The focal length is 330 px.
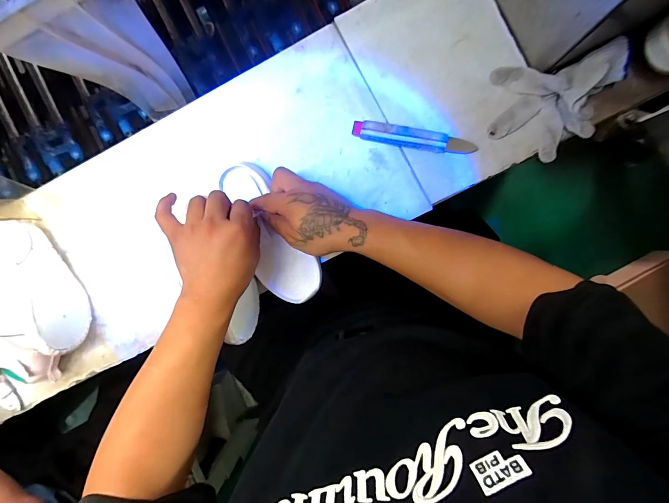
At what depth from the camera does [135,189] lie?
1.643 feet

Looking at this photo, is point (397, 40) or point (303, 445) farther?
point (397, 40)

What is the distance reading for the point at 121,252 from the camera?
51.8 cm

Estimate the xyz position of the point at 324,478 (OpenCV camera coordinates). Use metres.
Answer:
(-0.007, 0.158, 0.234)

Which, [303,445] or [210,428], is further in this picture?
[210,428]

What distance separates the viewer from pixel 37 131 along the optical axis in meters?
0.546

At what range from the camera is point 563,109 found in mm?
433

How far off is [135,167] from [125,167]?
0.63 inches

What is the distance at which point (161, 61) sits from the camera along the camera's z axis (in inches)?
16.47

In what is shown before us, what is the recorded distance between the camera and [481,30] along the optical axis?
1.471 feet

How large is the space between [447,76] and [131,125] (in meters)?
0.497

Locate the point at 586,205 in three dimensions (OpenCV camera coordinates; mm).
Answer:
(851, -157, 1127)

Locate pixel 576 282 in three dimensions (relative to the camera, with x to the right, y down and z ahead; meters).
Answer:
(0.230, 0.029, 0.318)

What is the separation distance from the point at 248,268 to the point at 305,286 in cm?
9.6

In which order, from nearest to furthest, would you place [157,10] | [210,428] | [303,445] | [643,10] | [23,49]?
[303,445] < [23,49] < [643,10] < [157,10] < [210,428]

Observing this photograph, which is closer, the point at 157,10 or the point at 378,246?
the point at 378,246

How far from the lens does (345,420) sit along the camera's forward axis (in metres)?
0.281

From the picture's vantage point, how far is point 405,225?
378 mm

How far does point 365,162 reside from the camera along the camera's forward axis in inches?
18.31

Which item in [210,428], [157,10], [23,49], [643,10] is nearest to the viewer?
[23,49]

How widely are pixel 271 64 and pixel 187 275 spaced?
0.317 m

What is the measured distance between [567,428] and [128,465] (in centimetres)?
35.6

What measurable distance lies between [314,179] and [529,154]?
0.291m
